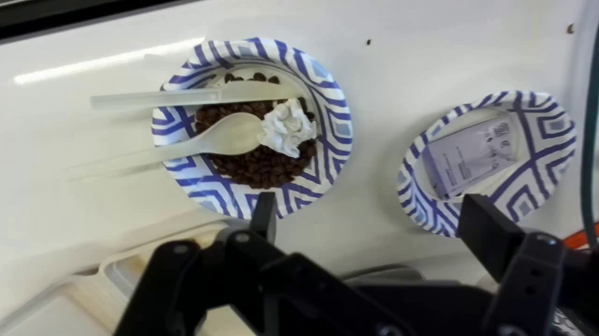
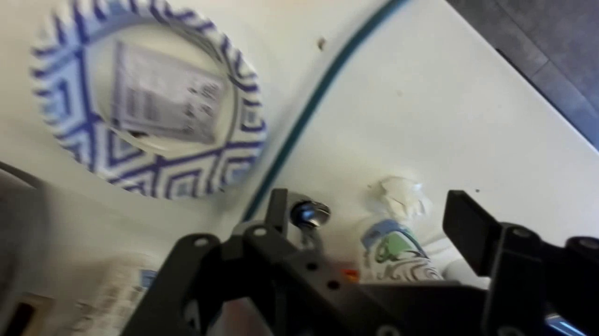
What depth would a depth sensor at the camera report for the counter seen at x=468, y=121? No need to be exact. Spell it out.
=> Thirty-one centimetres.
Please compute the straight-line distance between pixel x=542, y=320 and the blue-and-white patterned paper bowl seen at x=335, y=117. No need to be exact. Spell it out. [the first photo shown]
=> Twenty centimetres.
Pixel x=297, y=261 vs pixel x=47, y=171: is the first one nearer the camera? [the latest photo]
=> Yes.
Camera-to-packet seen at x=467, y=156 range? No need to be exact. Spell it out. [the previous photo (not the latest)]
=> Thirty-two centimetres.
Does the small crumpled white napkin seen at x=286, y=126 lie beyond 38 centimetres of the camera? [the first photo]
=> No.
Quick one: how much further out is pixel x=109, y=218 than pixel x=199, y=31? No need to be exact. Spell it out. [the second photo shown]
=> Twelve centimetres.
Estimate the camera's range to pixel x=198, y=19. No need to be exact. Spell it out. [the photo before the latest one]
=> Twenty-five centimetres.
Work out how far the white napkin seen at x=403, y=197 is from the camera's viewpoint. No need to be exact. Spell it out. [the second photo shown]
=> Thirty-three centimetres.
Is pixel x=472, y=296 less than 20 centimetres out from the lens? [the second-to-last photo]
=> Yes.
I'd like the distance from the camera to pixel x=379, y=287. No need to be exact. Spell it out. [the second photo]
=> Nine centimetres.
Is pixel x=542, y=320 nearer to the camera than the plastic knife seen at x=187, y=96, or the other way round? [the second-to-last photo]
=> Pixel x=542, y=320.
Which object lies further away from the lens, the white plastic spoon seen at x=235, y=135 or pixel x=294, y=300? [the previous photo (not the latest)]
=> The white plastic spoon seen at x=235, y=135.
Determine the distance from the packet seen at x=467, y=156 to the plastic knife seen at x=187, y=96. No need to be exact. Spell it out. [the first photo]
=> Twenty-five centimetres.
